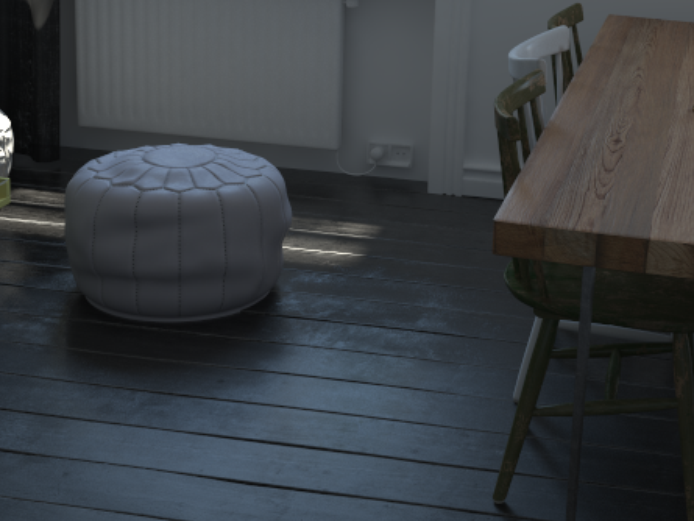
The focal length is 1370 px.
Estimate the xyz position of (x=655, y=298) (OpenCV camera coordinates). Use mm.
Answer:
(619, 79, 2731)

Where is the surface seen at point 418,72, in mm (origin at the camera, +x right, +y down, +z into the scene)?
(254, -671, 4882)

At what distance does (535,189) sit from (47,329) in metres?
1.67

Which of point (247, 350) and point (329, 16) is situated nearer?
point (247, 350)

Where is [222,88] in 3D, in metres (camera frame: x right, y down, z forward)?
(-0.45, -0.62, 5.00)

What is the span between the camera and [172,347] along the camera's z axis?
3.61 metres

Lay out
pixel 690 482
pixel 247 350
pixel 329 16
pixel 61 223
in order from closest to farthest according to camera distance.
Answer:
pixel 690 482
pixel 247 350
pixel 61 223
pixel 329 16

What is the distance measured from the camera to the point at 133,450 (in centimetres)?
308

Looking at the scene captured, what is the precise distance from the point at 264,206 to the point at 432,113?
1.21 meters

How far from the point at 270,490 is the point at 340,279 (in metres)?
1.21

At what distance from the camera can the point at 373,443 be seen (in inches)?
122

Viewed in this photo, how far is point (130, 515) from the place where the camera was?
2.83m

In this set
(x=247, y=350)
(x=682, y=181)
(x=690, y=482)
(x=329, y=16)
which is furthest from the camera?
(x=329, y=16)

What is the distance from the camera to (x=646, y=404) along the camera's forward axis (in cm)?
274

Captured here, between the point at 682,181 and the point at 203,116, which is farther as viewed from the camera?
the point at 203,116

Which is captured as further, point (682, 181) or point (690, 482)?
point (690, 482)

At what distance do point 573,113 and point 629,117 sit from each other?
0.13 metres

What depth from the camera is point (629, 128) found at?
2.93m

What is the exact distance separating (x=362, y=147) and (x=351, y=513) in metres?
2.38

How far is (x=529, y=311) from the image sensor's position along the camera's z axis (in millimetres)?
3841

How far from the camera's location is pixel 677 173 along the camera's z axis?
2.61 m

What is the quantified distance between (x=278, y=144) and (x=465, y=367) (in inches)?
69.5

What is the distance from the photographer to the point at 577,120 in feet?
9.76
